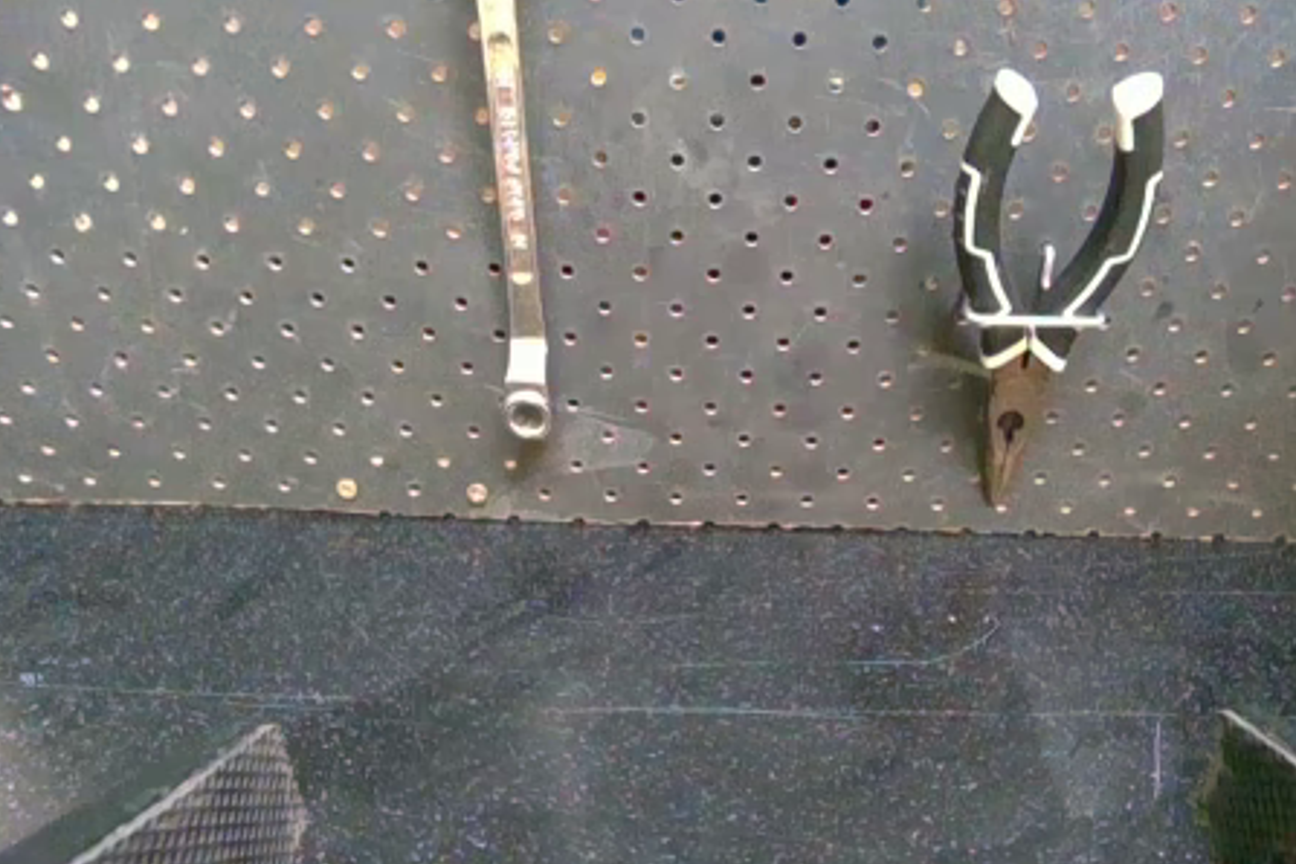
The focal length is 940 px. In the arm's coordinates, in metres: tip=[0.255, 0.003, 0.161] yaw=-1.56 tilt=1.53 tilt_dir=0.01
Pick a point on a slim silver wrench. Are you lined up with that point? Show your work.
Slim silver wrench: pixel (529, 366)
Going straight down, the gripper lands: below the image
Offset right in the image ~ -0.083 m
Offset up in the image ~ 0.236 m
Image right, in the arm's axes = (cos(yaw), sin(yaw)) = (cos(-1.56), sin(-1.56)) = (0.011, -1.000)
Image up, in the arm's axes = (-sin(yaw), cos(yaw)) = (1.000, 0.011)
Move = offset right * image right + offset up * image up = -0.083 * (0.011, -1.000) + 0.236 * (1.000, 0.011) = (0.235, 0.086) m
New position = tip + move = (0.255, 0.003) + (0.235, 0.086) = (0.490, 0.089) m
Distance to move = sqrt(0.235**2 + 0.086**2) = 0.250 m
Lined up (within 0.02 m)? 0.250 >= 0.02, so no
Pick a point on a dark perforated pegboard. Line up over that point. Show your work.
Dark perforated pegboard: pixel (160, 297)
Going straight down, the gripper lands: below the image
Offset right in the image ~ -0.219 m
Offset up in the image ~ 0.239 m
Image right, in the arm's axes = (cos(yaw), sin(yaw)) = (cos(-1.56), sin(-1.56)) = (0.011, -1.000)
Image up, in the arm's axes = (-sin(yaw), cos(yaw)) = (1.000, 0.011)
Move = offset right * image right + offset up * image up = -0.219 * (0.011, -1.000) + 0.239 * (1.000, 0.011) = (0.237, 0.222) m
New position = tip + move = (0.255, 0.003) + (0.237, 0.222) = (0.492, 0.225) m
Distance to move = sqrt(0.237**2 + 0.222**2) = 0.325 m
Lined up to begin with (within 0.02 m)? 0.325 >= 0.02, so no
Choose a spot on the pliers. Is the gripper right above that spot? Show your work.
Pliers: pixel (1030, 326)
Going straight down, the gripper lands: below the image
Offset right in the image ~ 0.085 m
Offset up in the image ~ 0.220 m
Image right, in the arm's axes = (cos(yaw), sin(yaw)) = (cos(-1.56), sin(-1.56)) = (0.011, -1.000)
Image up, in the arm's axes = (-sin(yaw), cos(yaw)) = (1.000, 0.011)
Move = offset right * image right + offset up * image up = 0.085 * (0.011, -1.000) + 0.220 * (1.000, 0.011) = (0.221, -0.083) m
New position = tip + move = (0.255, 0.003) + (0.221, -0.083) = (0.476, -0.080) m
Distance to move = sqrt(0.221**2 + (-0.083)**2) = 0.236 m
Lined up (within 0.02 m)? 0.236 >= 0.02, so no
